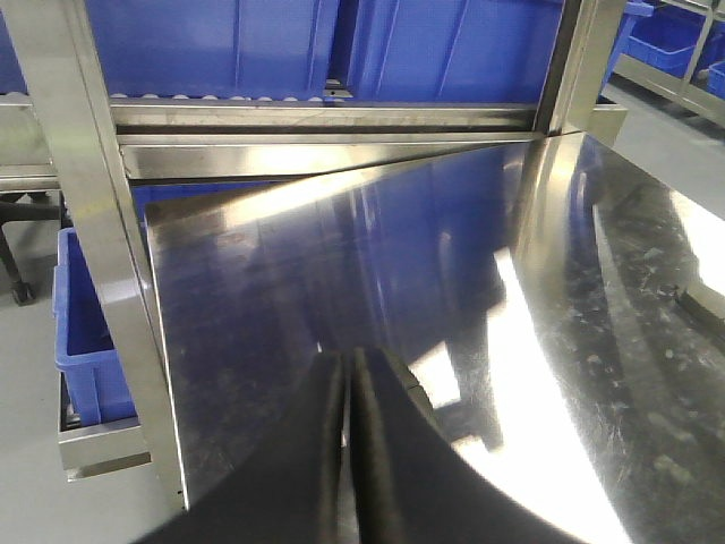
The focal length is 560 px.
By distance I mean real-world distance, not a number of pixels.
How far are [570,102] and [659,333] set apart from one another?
39.8cm

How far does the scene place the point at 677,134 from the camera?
2843mm

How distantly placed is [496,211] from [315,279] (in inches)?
9.46

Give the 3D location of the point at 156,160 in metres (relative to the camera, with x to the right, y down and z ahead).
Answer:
(-0.209, -0.094, 0.610)

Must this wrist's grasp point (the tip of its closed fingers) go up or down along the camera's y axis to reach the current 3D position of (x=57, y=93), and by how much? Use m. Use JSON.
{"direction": "up", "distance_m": 0.172}

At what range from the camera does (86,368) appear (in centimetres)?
82.7

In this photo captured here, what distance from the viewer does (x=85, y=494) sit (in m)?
1.159

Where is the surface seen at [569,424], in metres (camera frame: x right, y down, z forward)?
(0.161, 0.130, 0.415)

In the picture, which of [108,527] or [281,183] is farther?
[108,527]

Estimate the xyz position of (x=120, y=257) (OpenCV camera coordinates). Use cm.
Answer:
(-26.3, 1.2, 64.8)

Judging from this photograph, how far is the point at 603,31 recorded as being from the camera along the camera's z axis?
722 mm

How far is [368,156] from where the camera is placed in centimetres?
71.6

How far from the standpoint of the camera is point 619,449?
0.400 meters

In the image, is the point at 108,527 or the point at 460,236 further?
the point at 108,527

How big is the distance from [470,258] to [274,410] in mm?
261

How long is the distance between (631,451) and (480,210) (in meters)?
0.315

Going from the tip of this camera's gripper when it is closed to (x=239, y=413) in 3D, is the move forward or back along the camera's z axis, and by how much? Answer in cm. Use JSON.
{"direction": "forward", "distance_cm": 29.4}

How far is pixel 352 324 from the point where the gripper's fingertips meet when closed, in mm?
372

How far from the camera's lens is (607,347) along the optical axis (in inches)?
18.88

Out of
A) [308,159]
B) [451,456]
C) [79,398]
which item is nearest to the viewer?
[451,456]

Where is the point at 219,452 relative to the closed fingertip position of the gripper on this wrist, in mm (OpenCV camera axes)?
(-90, 112, 269)

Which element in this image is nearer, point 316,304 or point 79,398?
point 316,304

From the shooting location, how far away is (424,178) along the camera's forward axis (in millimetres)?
702

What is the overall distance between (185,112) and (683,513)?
583 millimetres

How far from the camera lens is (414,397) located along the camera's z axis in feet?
1.380

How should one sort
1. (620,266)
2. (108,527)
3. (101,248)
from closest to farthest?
1. (620,266)
2. (101,248)
3. (108,527)

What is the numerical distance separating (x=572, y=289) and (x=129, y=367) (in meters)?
0.552
